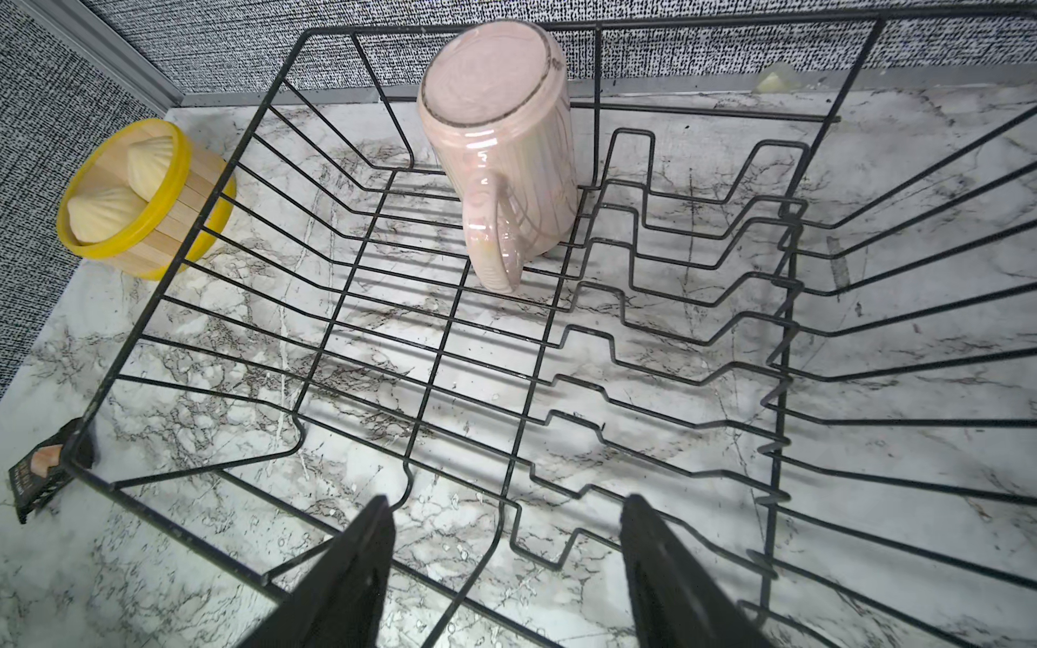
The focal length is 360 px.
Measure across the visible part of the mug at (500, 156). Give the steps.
True size ≈ 7.6 cm
Edge pixels: (447, 175), (571, 131)
Size in pixels = sqrt((571 - 447)^2 + (175 - 131)^2) = 132 px
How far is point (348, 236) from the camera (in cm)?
37.6
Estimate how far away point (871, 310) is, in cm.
23.9
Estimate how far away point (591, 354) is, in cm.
27.4
